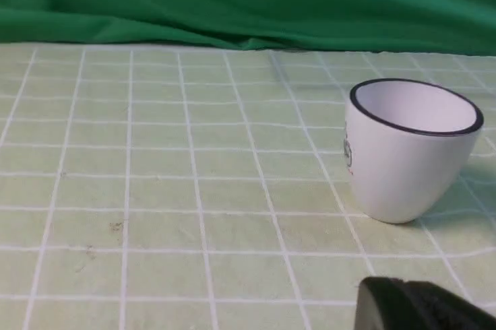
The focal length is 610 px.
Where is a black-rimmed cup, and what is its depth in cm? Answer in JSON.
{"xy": [405, 159], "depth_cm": 34.9}
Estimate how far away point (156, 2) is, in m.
0.624
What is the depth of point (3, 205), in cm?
38.6
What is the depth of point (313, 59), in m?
0.618
